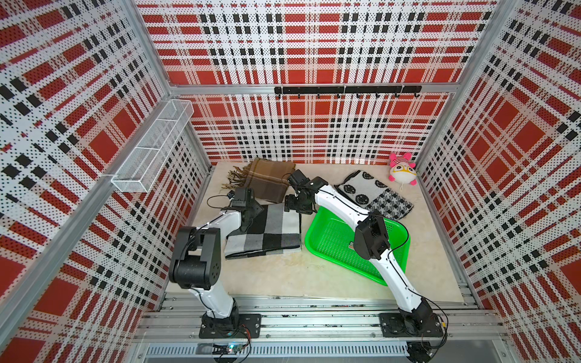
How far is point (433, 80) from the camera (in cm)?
90.9
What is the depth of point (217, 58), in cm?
83.7
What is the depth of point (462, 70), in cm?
87.8
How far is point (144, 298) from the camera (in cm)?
78.5
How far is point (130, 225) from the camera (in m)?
0.726
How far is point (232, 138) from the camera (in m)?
1.150
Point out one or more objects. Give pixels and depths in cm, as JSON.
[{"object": "white wire mesh shelf", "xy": [138, 173], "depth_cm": 69.5}, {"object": "black hook rail", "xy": [318, 91], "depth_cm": 89.9}, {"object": "pink white plush toy", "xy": [403, 171], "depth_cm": 111.0}]
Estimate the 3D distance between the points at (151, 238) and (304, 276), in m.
0.591
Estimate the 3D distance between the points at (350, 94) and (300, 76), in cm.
23.1
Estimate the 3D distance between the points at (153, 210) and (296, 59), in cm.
78.6
